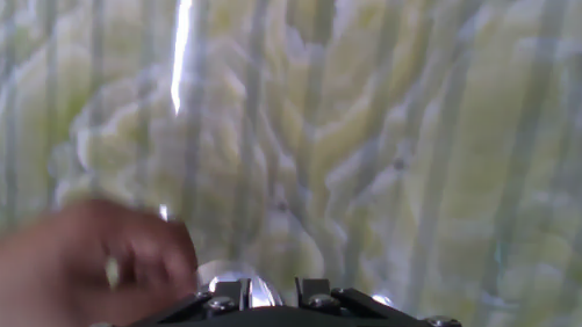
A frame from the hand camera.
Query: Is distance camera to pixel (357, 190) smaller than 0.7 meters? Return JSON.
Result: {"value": true}
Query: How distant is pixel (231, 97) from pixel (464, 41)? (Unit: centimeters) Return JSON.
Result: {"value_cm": 14.5}
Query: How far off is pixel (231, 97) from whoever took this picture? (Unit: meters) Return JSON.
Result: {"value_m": 0.339}
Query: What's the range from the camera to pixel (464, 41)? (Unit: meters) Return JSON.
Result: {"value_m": 0.281}
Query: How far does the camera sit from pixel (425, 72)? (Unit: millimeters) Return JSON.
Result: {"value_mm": 291}
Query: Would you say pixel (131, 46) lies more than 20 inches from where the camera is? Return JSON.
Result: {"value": false}
